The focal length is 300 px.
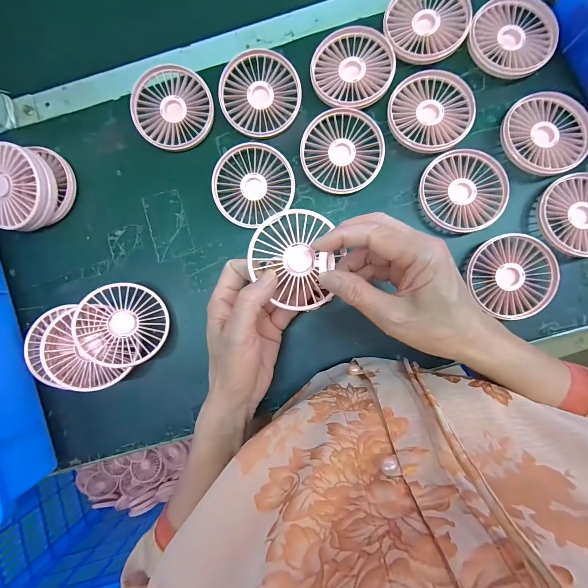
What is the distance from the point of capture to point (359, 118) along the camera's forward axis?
323 mm

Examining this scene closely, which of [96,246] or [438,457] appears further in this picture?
[96,246]

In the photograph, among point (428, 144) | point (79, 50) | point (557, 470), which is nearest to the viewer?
point (557, 470)

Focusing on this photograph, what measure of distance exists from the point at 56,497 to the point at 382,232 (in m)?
1.112

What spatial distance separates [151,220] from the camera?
0.344 m

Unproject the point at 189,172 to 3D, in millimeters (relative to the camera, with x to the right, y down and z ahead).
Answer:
(-119, -139, 341)

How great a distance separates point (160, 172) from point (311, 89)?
19.3 centimetres

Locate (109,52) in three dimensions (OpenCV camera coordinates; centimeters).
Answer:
(-40.3, -52.9, 65.6)

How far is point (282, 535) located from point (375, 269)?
19.5 cm

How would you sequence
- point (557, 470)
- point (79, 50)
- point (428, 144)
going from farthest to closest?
point (79, 50), point (428, 144), point (557, 470)

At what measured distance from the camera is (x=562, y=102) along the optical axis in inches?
12.32

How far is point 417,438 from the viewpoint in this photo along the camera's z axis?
192 millimetres

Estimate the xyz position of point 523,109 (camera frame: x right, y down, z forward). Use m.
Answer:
(0.246, -0.199, 0.322)

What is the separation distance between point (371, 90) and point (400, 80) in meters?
0.035

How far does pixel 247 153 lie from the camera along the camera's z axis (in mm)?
327

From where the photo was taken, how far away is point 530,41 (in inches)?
12.62

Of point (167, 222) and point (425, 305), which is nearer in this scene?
point (425, 305)

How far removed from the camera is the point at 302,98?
33.2 cm

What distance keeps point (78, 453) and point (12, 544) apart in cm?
67.9

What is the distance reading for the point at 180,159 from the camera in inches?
13.41

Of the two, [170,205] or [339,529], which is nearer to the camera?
[339,529]

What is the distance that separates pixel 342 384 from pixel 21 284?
384 millimetres

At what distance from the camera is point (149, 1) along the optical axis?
66.7cm
